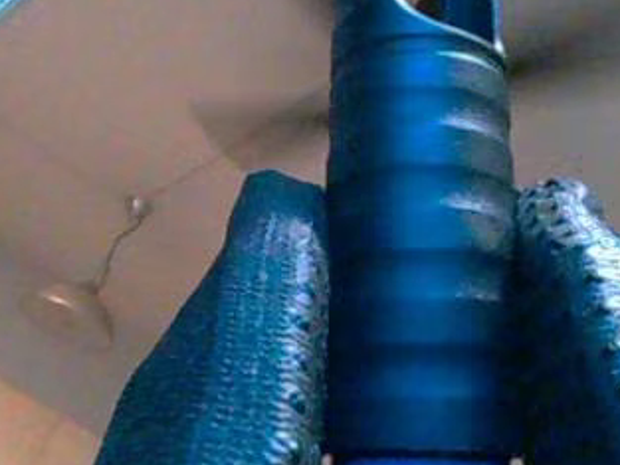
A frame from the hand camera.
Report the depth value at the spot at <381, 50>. About 91 mm from the camera.
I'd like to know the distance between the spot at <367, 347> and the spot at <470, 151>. Roughly 24 mm.
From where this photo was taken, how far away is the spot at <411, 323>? Depth: 82 mm.
